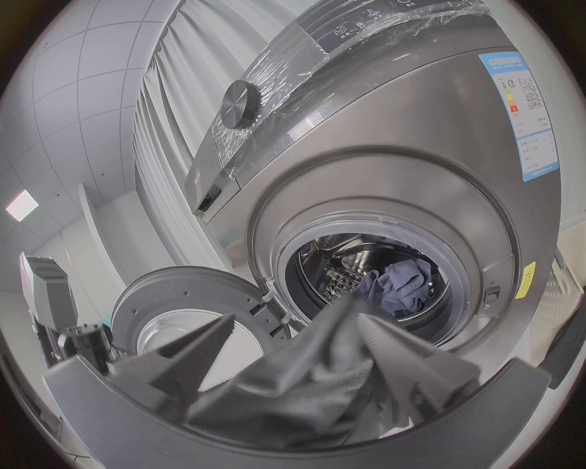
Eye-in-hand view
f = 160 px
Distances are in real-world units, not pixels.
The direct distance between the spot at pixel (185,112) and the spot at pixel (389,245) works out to 152.5 cm.
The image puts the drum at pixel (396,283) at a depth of 34.7 cm.
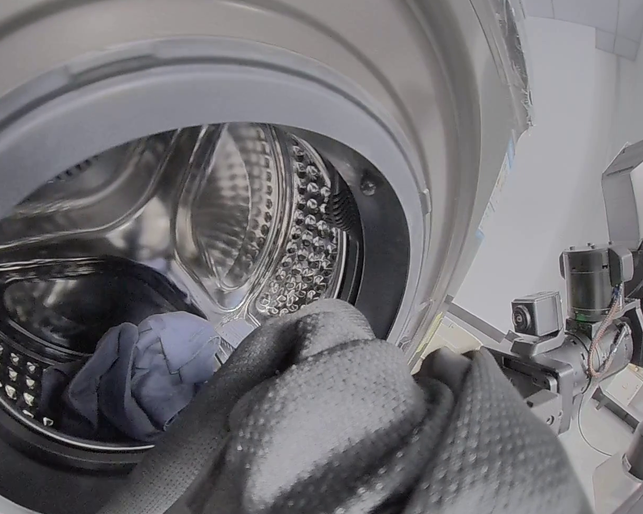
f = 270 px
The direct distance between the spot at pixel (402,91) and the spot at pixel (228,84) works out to 9.1 cm.
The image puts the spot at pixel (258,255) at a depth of 49.4 cm.
